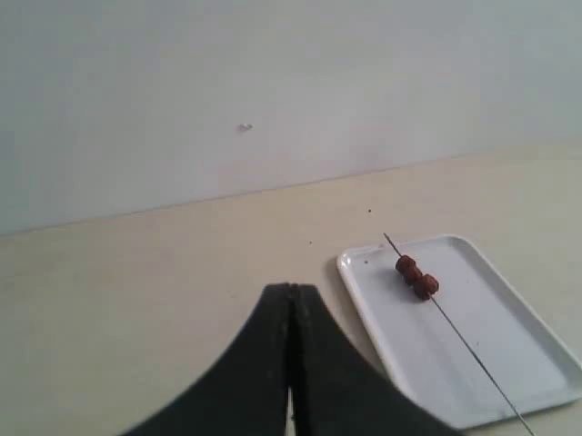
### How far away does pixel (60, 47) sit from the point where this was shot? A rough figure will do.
approximately 22 inches

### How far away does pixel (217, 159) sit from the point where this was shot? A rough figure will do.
approximately 28 inches

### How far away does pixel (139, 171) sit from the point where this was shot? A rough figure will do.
approximately 27 inches

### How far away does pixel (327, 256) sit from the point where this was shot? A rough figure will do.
approximately 24 inches

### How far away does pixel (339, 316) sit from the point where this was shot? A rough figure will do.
approximately 21 inches

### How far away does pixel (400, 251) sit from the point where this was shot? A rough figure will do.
approximately 24 inches

